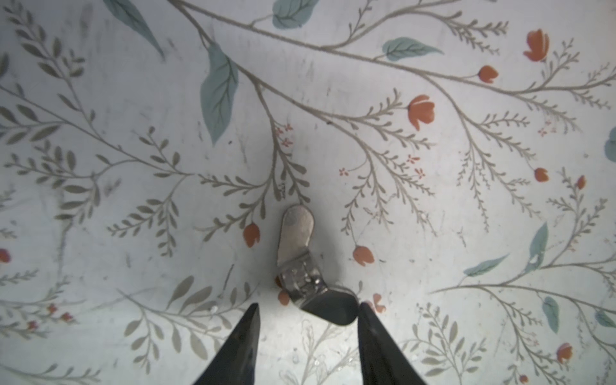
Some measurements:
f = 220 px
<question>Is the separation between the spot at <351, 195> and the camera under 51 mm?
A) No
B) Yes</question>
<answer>A</answer>
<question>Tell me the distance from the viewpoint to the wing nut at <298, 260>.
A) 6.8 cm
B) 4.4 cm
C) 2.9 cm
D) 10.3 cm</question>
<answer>D</answer>
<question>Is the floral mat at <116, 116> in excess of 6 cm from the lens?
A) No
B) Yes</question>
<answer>B</answer>
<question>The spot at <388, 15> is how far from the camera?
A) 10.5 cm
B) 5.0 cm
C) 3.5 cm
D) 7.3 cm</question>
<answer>A</answer>
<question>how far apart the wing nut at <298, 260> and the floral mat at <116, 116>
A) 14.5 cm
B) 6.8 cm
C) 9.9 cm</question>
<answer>C</answer>
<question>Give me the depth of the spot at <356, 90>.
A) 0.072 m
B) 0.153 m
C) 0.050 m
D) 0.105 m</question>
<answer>D</answer>
